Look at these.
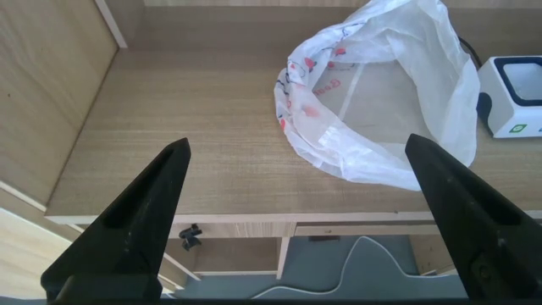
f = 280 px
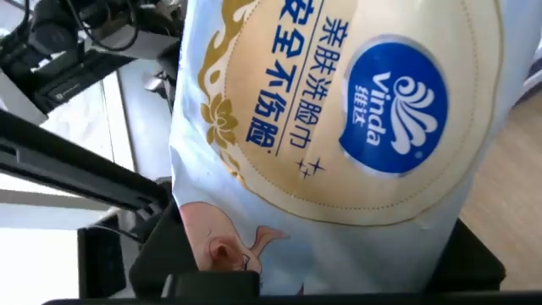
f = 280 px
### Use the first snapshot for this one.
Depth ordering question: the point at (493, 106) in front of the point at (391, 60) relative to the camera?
yep

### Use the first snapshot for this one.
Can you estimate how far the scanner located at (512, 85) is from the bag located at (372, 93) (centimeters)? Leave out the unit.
18.9

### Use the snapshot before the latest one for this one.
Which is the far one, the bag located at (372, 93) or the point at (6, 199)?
bag located at (372, 93)

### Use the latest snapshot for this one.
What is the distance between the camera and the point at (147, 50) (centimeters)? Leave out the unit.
39.9

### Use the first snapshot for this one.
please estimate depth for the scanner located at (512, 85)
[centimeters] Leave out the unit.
39.3

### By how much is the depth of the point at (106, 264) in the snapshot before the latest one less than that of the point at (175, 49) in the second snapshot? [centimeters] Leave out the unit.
34.7

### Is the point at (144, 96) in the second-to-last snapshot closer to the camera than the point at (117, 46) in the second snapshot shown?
nope

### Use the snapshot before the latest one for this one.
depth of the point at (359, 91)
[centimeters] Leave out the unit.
44.9

